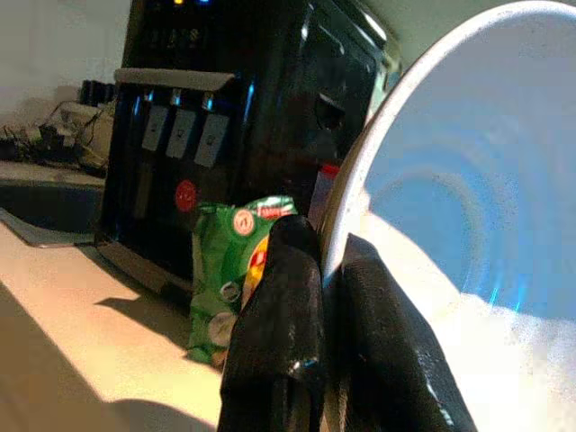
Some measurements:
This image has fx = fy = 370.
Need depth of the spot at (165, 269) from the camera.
46.6 cm from the camera.

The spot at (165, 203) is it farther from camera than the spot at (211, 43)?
yes

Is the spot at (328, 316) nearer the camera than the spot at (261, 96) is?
yes

